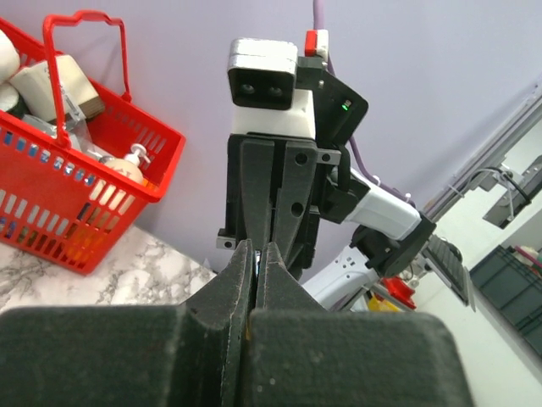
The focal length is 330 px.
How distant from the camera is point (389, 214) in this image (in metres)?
0.461

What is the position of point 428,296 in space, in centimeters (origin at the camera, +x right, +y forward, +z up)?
(135.3, 287.8, -77.5)

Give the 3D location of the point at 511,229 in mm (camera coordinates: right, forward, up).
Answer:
(1871, 2580, -171)

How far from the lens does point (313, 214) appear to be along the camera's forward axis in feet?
0.811

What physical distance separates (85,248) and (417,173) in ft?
2.367

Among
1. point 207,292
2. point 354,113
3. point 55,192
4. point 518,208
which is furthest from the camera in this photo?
point 518,208

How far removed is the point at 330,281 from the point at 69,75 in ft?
1.965

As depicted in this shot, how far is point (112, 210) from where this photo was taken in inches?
20.25

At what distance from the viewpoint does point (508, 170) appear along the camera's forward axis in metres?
0.709

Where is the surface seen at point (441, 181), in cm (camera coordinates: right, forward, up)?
(40.9, 80.0, 6.4)

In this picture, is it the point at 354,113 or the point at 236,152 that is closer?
the point at 236,152

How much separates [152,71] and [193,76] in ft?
0.291

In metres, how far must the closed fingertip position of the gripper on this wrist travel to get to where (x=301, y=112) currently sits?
0.119

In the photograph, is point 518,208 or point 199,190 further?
point 199,190

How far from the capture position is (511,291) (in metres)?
2.293

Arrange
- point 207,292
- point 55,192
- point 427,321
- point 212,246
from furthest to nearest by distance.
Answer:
1. point 212,246
2. point 55,192
3. point 207,292
4. point 427,321

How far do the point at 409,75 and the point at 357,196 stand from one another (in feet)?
1.507

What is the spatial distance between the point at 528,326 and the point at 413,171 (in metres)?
2.001

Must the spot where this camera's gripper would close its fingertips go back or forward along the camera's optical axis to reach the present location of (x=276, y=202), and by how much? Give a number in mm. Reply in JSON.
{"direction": "forward", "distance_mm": 69}

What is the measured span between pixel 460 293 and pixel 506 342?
6.245 ft

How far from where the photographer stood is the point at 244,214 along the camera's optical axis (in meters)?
0.215

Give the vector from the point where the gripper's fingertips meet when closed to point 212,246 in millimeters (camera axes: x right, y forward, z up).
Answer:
(-157, 738, -85)

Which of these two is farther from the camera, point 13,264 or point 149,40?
point 149,40

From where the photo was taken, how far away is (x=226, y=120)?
0.746 metres

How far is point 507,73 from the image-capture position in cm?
69.2

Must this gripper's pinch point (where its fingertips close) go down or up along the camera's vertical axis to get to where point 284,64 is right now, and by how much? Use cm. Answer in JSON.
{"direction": "up", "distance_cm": 10.3}

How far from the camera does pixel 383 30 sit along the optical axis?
65.7 centimetres
